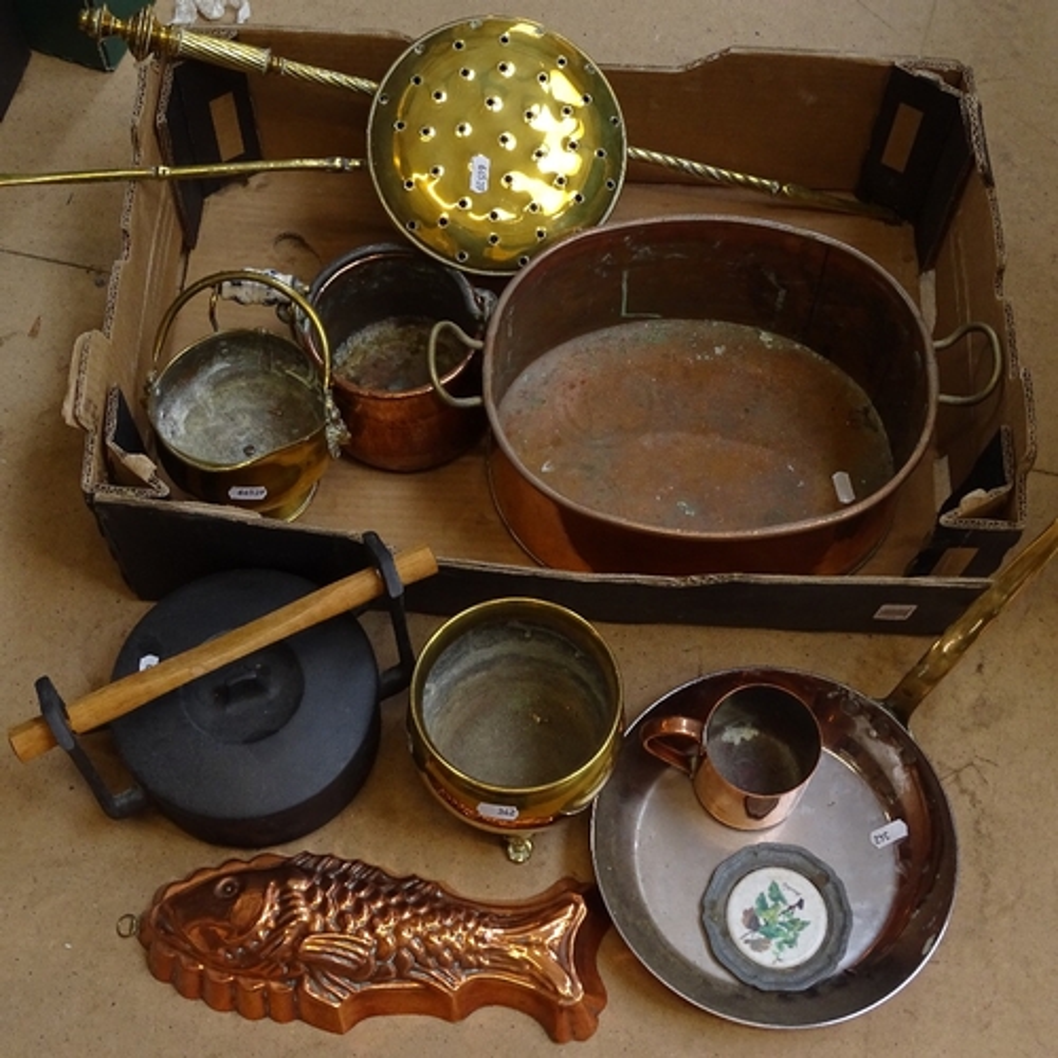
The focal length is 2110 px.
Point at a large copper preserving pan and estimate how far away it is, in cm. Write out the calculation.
Position in the image: (707, 398)
Opposite edges: (487, 403), (995, 381)
Size in the image = √((995 − 487)² + (403 − 381)²) = 508 px
Physical size ≈ 38.6 cm
Distance = focal length × physical size / size in the image = 2110 × 38.6 / 508 = 160.3 cm
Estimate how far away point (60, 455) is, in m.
1.609
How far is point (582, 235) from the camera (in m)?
1.554
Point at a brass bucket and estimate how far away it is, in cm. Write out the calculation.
Position in the image: (515, 718)
Opposite edges: (508, 858), (523, 599)
Size in the image = √((523 − 508)² + (858 − 599)²) = 259 px
Physical size ≈ 18.1 cm
Distance = focal length × physical size / size in the image = 2110 × 18.1 / 259 = 147.5 cm
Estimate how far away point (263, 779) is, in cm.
141.4
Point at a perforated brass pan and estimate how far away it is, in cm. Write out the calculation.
Position in the image: (496, 142)
Opposite edges: (369, 155), (623, 130)
Size in the image = √((623 − 369)² + (155 − 130)²) = 255 px
Physical size ≈ 19.2 cm
Distance = focal length × physical size / size in the image = 2110 × 19.2 / 255 = 158.9 cm
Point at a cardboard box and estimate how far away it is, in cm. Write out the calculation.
Position in the image: (455, 502)
Opposite edges: (75, 350), (1006, 324)
Size in the image = √((1006 − 75)² + (350 − 324)²) = 931 px
Physical size ≈ 70.4 cm
Distance = focal length × physical size / size in the image = 2110 × 70.4 / 931 = 159.6 cm
